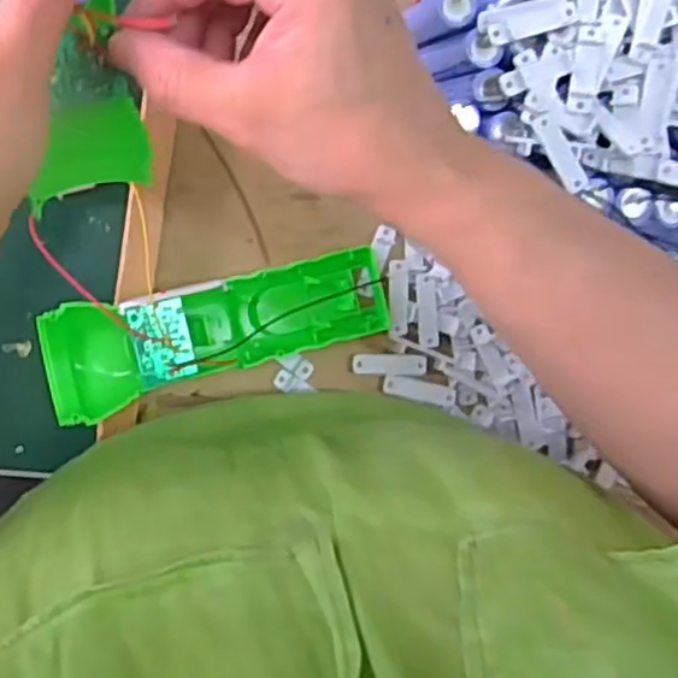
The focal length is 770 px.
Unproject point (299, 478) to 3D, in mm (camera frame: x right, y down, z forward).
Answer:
(-17, 48, 290)

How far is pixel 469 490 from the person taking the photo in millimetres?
283

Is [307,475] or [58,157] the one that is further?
[307,475]

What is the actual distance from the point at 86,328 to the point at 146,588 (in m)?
0.149

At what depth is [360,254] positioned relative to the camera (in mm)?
384

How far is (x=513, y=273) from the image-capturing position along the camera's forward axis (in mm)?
266

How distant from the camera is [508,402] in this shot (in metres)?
0.424

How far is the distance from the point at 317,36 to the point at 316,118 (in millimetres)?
25

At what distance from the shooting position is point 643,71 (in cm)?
34.5

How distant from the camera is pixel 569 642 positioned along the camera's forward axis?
227mm

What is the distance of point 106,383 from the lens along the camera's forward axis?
353mm

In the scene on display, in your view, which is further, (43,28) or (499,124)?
(499,124)

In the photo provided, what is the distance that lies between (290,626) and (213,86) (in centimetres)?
16.3

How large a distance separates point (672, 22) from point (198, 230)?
0.227 m

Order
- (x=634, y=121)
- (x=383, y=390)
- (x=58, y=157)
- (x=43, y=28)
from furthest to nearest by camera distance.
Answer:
(x=383, y=390), (x=634, y=121), (x=58, y=157), (x=43, y=28)

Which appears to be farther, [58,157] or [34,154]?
[58,157]

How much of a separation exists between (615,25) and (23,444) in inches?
12.97

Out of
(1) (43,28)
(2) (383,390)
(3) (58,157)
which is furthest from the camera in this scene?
(2) (383,390)

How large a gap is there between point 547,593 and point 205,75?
0.585 feet

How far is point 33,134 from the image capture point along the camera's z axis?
22.7 cm

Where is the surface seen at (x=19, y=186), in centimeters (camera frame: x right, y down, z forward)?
(-10.4, -5.0, 23.2)

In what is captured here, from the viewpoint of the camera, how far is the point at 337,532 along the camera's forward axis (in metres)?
0.262

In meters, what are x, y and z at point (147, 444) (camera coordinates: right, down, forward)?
(-0.082, 0.042, 0.323)
